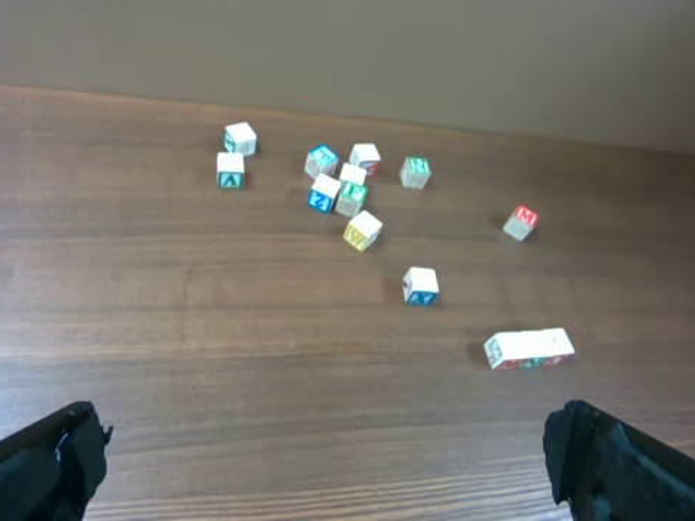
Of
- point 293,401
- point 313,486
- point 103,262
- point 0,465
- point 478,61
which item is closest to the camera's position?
point 0,465

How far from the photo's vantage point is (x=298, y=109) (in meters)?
0.695

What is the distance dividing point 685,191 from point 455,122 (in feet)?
1.440

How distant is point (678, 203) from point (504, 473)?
2.049ft

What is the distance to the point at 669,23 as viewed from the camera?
0.678 meters

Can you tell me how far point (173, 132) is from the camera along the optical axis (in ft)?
1.983

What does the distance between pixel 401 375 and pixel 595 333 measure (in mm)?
272

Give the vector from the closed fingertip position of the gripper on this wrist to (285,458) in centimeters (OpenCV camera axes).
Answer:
(-5.0, 13.8, 31.1)

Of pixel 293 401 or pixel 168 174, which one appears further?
pixel 168 174

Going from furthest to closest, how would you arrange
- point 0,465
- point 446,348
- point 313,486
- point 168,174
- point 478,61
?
point 478,61, point 168,174, point 446,348, point 313,486, point 0,465

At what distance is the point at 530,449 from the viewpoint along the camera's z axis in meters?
0.472

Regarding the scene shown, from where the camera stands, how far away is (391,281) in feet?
1.810

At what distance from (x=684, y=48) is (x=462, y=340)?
1.937 ft

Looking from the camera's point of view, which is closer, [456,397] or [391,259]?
[456,397]

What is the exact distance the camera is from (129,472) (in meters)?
0.369

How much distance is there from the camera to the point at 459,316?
1.793 ft

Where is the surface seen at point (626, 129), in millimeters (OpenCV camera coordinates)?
(494, -233, 844)

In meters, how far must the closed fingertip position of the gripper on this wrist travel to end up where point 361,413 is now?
0.371

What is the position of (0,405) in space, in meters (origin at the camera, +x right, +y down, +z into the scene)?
(-0.284, 0.119, 0.371)

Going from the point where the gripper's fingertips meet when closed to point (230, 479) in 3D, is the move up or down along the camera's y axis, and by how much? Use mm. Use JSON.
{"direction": "down", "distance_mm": 148}

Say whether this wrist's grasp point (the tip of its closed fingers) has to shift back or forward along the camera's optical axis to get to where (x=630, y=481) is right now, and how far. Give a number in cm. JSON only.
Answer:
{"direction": "back", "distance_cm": 1.9}

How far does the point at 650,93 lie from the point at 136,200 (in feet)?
2.653

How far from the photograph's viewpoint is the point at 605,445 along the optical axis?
82 millimetres

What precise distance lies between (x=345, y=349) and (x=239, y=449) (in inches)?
5.59

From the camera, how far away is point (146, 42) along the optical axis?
0.572 meters

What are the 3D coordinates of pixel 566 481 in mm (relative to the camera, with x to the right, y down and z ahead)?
(44, 44, 94)

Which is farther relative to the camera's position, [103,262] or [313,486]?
[103,262]
